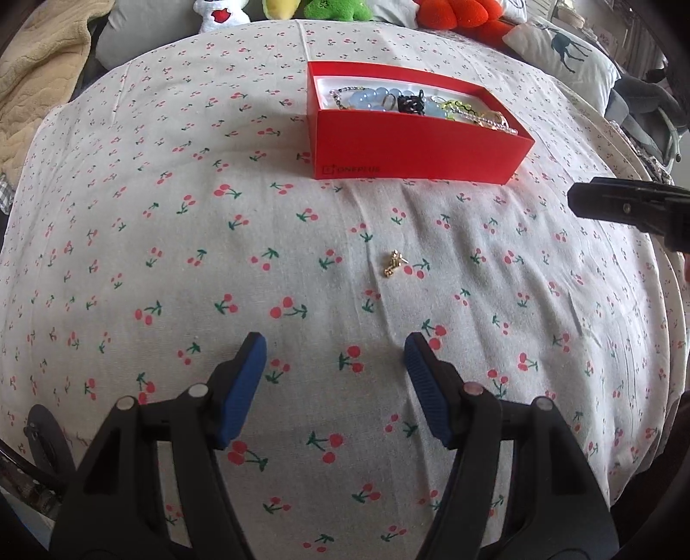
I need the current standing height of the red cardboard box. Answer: 1.8 inches
